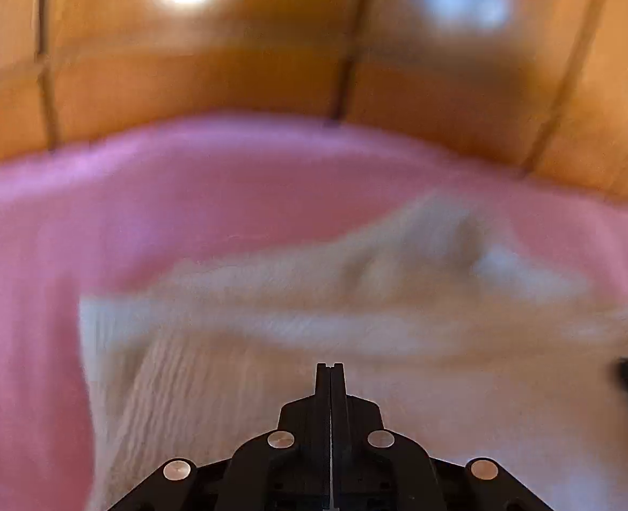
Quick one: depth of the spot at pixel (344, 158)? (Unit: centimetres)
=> Approximately 37.0cm.
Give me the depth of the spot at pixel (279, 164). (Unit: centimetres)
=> 33.2cm from the camera.
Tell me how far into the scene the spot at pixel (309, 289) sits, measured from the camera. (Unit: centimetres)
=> Close to 20.5cm.
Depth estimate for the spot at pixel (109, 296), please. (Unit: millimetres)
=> Approximately 184mm.
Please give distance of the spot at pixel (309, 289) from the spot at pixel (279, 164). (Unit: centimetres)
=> Approximately 17.4cm.
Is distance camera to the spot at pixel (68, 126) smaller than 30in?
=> Yep
